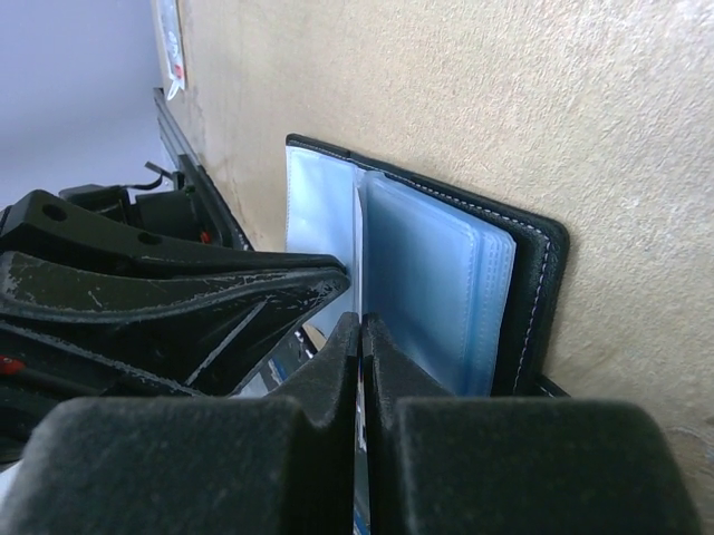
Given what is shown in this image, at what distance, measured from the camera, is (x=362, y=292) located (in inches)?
6.89

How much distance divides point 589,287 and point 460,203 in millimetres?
42

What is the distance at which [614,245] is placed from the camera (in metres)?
0.091

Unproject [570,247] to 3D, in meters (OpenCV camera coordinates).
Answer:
(0.047, -0.006, 0.100)

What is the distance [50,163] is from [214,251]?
2.026 ft

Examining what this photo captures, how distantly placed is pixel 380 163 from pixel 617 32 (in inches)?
3.52

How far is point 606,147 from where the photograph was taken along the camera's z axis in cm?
8.8

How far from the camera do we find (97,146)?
2.127 feet

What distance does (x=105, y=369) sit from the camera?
0.497ft

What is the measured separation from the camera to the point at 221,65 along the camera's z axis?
0.323 meters

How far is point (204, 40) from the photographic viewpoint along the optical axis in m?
0.351

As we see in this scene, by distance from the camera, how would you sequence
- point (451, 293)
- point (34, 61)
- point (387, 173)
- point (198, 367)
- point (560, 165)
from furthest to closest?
point (34, 61) > point (198, 367) > point (387, 173) > point (451, 293) > point (560, 165)

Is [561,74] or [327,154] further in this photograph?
[327,154]

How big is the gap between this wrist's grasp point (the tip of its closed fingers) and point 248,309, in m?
0.051

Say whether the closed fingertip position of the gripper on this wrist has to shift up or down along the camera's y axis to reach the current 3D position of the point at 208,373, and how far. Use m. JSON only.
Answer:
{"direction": "down", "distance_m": 0.026}

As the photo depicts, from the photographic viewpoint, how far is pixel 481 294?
117 millimetres

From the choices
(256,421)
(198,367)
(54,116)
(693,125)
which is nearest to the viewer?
(256,421)

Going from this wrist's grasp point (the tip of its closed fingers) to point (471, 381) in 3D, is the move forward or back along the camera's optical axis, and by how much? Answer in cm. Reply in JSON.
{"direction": "back", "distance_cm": 2.1}

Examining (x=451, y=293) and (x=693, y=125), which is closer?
(x=693, y=125)

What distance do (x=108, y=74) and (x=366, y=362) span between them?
680mm

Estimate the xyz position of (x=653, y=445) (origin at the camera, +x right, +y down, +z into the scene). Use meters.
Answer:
(0.021, 0.013, 0.032)

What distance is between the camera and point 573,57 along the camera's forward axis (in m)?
0.090

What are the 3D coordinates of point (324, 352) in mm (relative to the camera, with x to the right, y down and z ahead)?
(-10, 19, 104)

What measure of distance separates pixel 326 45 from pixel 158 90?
0.571m

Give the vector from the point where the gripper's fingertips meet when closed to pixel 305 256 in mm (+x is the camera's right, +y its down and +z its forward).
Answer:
(-23, -23, 32)

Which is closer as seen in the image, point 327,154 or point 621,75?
point 621,75

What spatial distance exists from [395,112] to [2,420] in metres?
0.180
